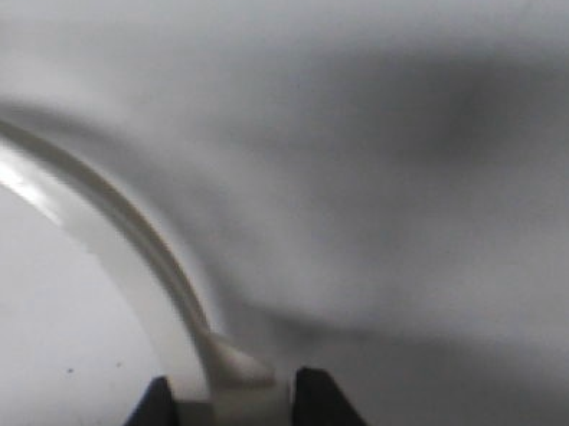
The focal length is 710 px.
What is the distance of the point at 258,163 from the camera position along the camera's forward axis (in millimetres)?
136

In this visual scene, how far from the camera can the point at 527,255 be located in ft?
0.453

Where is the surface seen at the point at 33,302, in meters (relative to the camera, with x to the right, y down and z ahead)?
(-0.050, 0.018, 0.138)

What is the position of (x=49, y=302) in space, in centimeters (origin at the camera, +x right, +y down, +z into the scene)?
(-4.7, 1.8, 13.9)

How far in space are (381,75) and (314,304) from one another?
0.045 m

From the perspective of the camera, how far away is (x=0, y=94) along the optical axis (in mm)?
132

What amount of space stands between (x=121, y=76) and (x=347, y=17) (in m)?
0.043

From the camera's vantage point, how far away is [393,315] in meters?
0.139

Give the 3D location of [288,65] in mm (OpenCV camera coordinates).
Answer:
(1, -28, 134)

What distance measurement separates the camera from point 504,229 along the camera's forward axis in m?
0.137

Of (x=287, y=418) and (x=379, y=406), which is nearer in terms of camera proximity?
(x=287, y=418)

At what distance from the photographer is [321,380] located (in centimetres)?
11.1

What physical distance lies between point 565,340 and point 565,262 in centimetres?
1.5

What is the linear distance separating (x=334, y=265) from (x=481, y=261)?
28 mm

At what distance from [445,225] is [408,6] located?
0.041 meters

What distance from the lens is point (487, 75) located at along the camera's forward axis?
0.441 feet

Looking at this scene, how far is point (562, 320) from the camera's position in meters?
0.140

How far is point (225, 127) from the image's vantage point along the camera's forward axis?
135 mm

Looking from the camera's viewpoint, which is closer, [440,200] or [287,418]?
[287,418]

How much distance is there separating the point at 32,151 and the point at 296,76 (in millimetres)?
54

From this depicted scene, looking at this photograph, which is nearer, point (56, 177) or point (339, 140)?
point (56, 177)
